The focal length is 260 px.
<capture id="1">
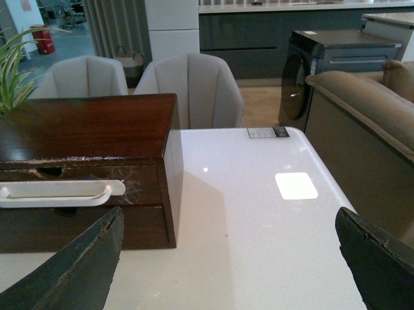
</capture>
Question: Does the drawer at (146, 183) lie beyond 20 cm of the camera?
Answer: yes

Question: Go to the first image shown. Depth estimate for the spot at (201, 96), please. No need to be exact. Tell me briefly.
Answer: Depth: 115 cm.

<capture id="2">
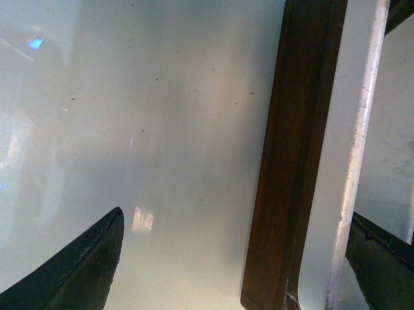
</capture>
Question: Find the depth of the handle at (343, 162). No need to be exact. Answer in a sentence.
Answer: Its depth is about 8 cm.

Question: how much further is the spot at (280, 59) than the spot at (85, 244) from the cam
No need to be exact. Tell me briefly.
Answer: Roughly 21 cm farther from the camera.

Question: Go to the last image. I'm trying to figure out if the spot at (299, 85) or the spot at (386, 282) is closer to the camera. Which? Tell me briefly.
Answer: Looks like the spot at (386, 282).

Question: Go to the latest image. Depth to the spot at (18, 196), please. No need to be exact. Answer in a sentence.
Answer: I'd estimate 18 cm.

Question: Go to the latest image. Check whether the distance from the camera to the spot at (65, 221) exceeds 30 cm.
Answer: no

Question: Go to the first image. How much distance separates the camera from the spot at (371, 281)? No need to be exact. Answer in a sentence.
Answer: The spot at (371, 281) sits about 8 cm away.

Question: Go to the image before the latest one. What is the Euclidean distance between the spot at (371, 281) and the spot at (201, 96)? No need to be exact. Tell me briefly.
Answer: roughly 112 cm

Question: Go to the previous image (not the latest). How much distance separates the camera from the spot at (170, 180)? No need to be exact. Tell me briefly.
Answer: 42 cm or so.

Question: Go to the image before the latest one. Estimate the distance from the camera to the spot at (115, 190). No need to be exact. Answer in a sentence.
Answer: I'd say 40 cm.

